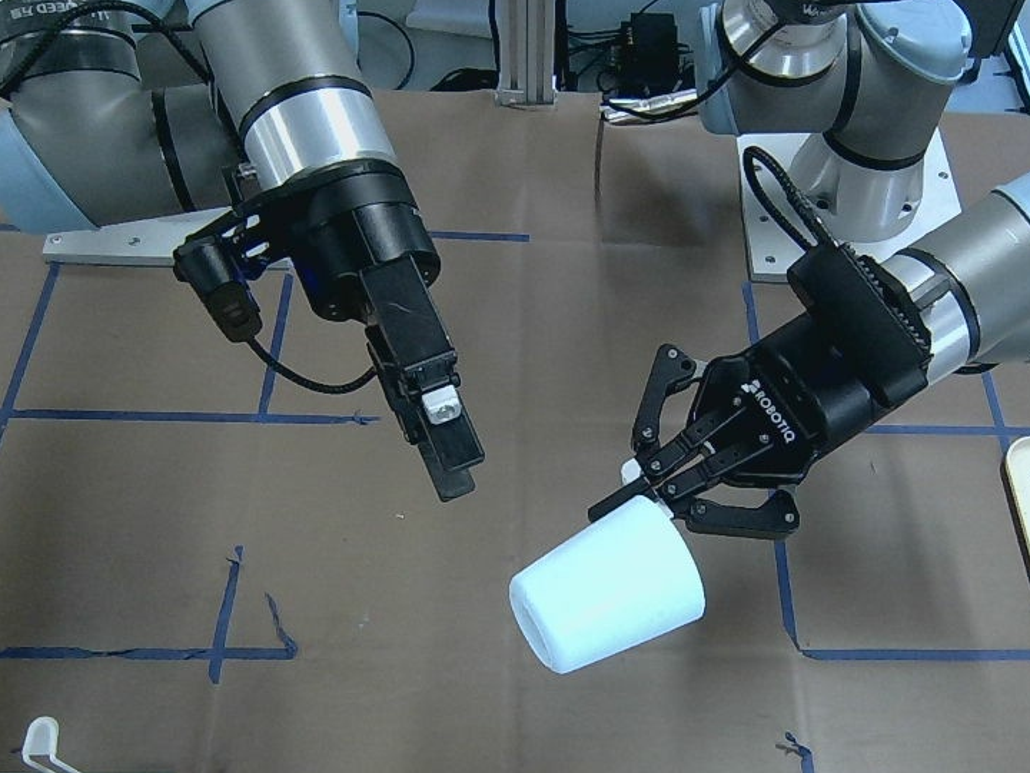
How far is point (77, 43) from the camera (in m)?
0.59
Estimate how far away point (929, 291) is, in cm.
52.5
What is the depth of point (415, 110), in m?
1.18
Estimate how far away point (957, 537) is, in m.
0.94
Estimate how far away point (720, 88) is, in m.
0.93
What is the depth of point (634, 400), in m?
0.99
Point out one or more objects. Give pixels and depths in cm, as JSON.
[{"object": "black power adapter", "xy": [654, 57], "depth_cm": 221.8}, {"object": "aluminium frame post", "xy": [527, 12], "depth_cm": 109.3}]
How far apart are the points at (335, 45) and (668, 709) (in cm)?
55.1
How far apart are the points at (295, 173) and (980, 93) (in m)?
2.17
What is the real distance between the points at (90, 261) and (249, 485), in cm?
33.3
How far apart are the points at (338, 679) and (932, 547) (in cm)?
54.6
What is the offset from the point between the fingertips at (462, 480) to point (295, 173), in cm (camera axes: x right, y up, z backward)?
-8.4, 15.9, 2.2
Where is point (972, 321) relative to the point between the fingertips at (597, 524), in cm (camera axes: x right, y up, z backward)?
20.5, 11.1, 0.1
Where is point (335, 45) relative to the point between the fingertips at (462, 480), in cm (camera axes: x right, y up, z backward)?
-6.9, 23.5, 0.2
